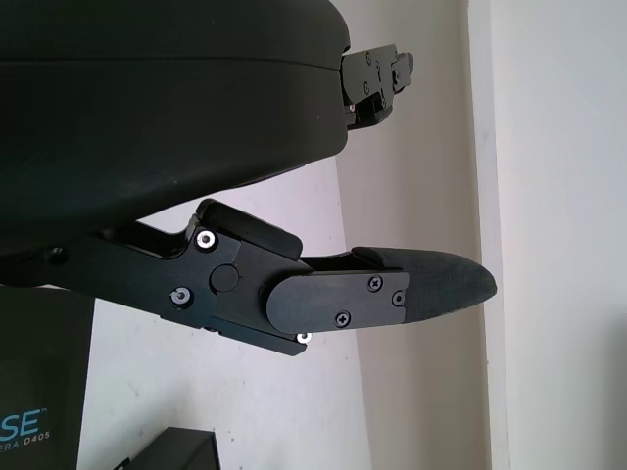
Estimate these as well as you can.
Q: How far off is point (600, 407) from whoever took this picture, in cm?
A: Roughly 51.6 cm from the viewpoint.
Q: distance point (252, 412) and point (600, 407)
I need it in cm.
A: They're about 49.2 cm apart.
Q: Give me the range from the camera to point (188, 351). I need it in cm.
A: Looks like 24.4 cm.
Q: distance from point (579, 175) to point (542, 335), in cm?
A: My estimate is 21.7 cm.
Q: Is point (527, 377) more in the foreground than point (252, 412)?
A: no
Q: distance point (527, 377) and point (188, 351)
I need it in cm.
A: ~50.0 cm
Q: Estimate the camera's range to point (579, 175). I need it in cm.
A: Point (579, 175) sits about 46.8 cm away.
